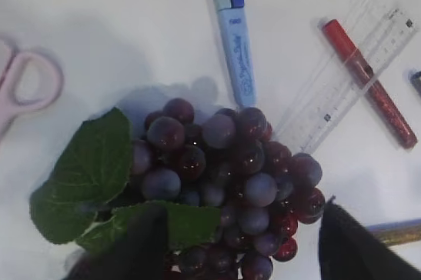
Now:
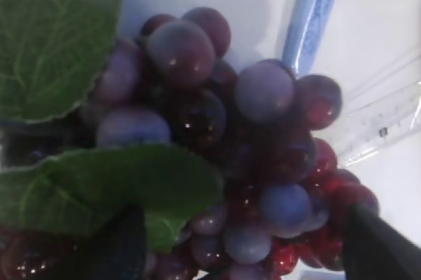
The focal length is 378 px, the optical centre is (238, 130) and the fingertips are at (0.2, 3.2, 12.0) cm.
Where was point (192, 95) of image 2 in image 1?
[181, 150]
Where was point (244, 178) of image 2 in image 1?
[232, 181]
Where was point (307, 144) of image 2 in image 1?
[253, 147]
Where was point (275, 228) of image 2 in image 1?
[258, 202]
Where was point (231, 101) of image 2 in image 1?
[204, 143]
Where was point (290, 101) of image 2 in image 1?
[234, 129]
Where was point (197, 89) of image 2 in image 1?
[183, 146]
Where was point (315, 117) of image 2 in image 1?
[252, 131]
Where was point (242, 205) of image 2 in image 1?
[239, 198]
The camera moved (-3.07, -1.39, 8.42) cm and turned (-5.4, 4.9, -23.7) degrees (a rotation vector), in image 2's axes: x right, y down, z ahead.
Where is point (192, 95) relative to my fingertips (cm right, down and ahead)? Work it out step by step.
Match in image 1: (181, 150)
Lens distortion: small
Corrected for the turn = (181, 150) rotated by (5.4, -4.9, 23.7) degrees = (152, 84)
Parallax in x = 152 − 192 = -40 px
Pixels from centre = 152 − 238 = -86 px
Depth = (focal length × move right − pixels from centre × move ahead) ÷ parallax = (378 × (-3.07) − (-86) × 8.42) ÷ (-40) = (-1160.46 − (-724.12)) ÷ (-40) = -436.34 ÷ (-40) = 10.9 cm
Right of the camera = (x − centre x) × depth ÷ focal length = (192 − 238) × 10.9 ÷ 378 = -1.3 cm
Down from the camera = (y − centre y) × depth ÷ focal length = (95 − 130) × 10.9 ÷ 378 = -1.0 cm
Offset = (right, down, depth) − fingertips = (-1.3, -1.0, 10.9) − (0.2, 3.2, 12.0) = (-1.5, -4.2, -1.1) cm
Between the fingers? no
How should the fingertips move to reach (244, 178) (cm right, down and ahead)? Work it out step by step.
Match in image 1: (232, 181)
Lens distortion: small
Corrected for the turn = (232, 181) rotated by (5.4, -4.9, 23.7) degrees = (188, 133)
Parallax in x = 188 − 244 = -56 px
Pixels from centre = 188 − 238 = -50 px
Depth = (focal length × move right − pixels from centre × move ahead) ÷ parallax = (378 × (-3.07) − (-50) × 8.42) ÷ (-56) = (-1160.46 − (-421)) ÷ (-56) = -739.46 ÷ (-56) = 13.2 cm
Right of the camera = (x − centre x) × depth ÷ focal length = (244 − 238) × 13.2 ÷ 378 = 0.2 cm
Down from the camera = (y − centre y) × depth ÷ focal length = (178 − 130) × 13.2 ÷ 378 = 1.7 cm
Offset = (right, down, depth) − fingertips = (0.2, 1.7, 13.2) − (0.2, 3.2, 12.0) = (0.0, -1.5, 1.2) cm
Between the fingers? no
